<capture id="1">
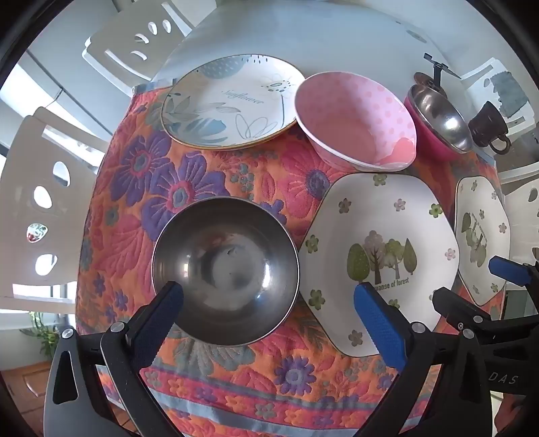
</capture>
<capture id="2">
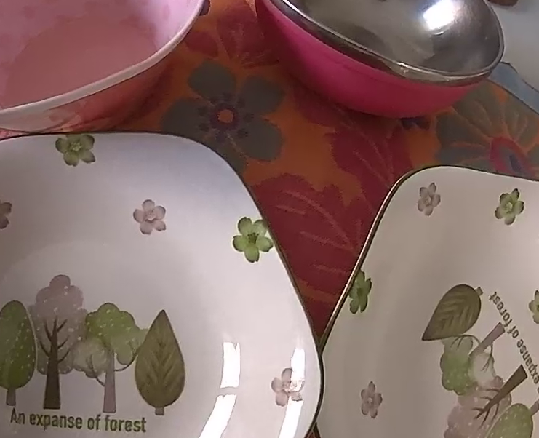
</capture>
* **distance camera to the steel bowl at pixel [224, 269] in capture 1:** 179 millimetres
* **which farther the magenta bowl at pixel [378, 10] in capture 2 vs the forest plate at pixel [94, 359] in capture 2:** the magenta bowl
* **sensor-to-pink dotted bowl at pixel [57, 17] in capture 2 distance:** 224 millimetres
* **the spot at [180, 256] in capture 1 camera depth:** 168 millimetres
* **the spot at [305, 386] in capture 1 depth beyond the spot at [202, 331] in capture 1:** 34 millimetres
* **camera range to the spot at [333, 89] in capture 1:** 204 millimetres
